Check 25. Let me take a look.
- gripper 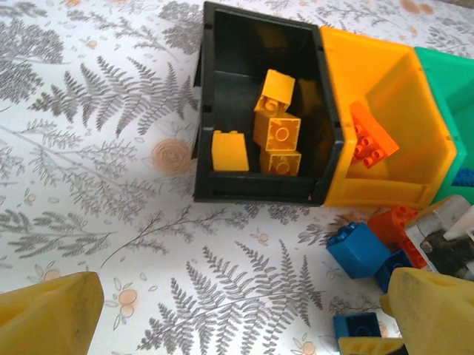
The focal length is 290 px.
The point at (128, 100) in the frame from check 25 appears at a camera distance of 29.3 centimetres.
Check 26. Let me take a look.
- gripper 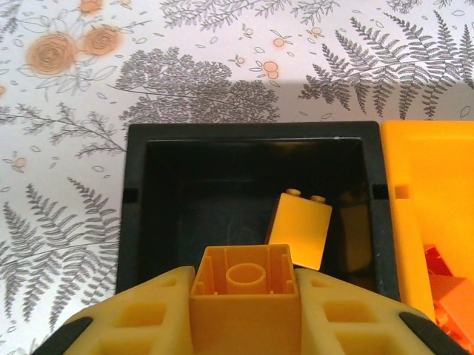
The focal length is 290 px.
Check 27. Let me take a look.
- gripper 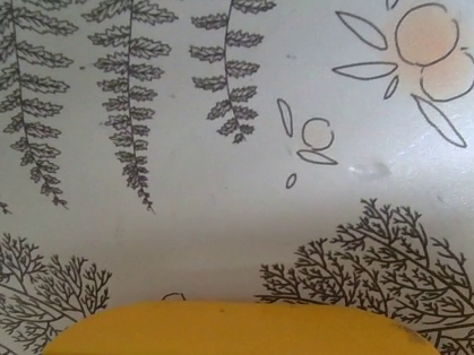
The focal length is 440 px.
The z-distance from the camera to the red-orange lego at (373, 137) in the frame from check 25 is 27.9 centimetres.
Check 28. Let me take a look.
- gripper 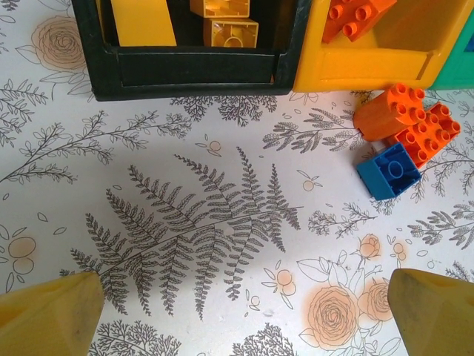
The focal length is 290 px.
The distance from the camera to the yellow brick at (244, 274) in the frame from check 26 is 9.1 centimetres.
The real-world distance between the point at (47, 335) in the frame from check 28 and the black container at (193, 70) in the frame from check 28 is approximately 14.1 centimetres.
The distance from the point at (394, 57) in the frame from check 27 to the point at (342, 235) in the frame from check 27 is 3.4 centimetres.
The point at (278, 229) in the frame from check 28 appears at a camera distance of 19.8 centimetres.
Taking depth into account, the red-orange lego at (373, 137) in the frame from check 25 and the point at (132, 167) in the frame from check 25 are 23.1 centimetres apart.
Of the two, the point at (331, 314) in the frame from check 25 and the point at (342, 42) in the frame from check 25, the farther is the point at (342, 42) in the frame from check 25.
